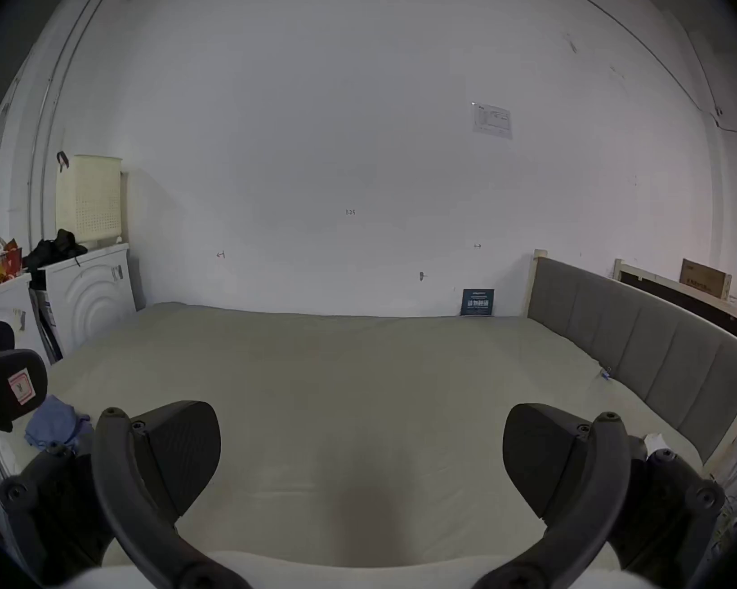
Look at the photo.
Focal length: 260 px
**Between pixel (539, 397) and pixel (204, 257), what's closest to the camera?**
pixel (539, 397)

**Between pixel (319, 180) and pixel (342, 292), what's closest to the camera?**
pixel (319, 180)

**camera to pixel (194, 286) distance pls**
114.8 centimeters

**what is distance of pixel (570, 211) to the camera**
109.0 centimeters

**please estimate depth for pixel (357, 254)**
113.2 centimeters

